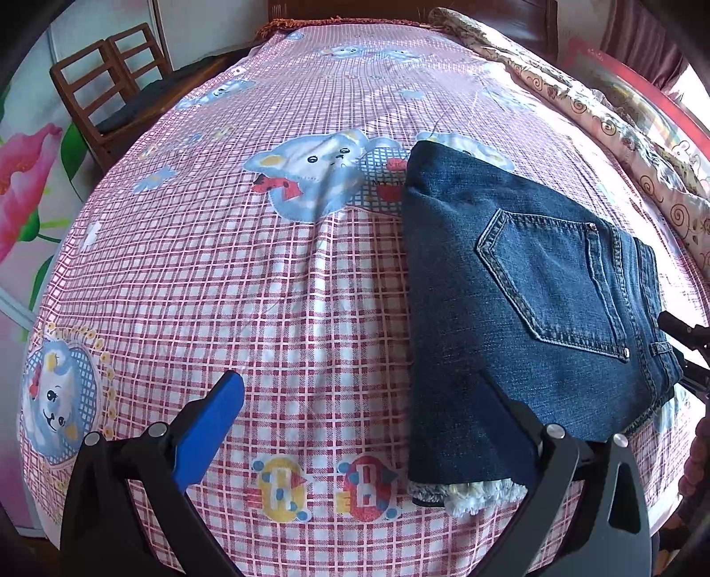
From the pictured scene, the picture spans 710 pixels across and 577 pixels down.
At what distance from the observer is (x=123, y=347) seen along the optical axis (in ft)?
0.496

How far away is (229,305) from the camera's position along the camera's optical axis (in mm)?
170

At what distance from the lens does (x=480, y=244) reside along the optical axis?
152 mm

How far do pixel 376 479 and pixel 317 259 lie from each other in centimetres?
14.3

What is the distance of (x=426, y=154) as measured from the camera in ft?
0.618

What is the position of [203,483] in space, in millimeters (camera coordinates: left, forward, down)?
(90, 115, 109)

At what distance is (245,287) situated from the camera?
0.586 feet

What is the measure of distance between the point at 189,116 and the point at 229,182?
30.5cm

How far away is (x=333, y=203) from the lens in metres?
0.214

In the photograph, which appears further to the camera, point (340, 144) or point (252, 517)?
point (340, 144)

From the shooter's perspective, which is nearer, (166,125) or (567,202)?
(567,202)

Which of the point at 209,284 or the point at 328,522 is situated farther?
the point at 209,284

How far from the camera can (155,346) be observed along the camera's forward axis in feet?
0.504

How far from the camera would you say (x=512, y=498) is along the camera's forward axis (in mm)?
96

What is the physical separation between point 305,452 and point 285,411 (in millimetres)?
26

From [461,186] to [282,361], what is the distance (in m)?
0.181

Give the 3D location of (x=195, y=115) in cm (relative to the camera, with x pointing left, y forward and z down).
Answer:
(28.6, 34.5, -32.7)

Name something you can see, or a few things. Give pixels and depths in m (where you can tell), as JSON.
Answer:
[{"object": "rolled patterned quilt", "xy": [621, 132]}, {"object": "flowered wardrobe", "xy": [26, 177]}, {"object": "dark headboard", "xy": [399, 9]}, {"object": "pink checked bedsheet", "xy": [275, 284], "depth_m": 0.178}]
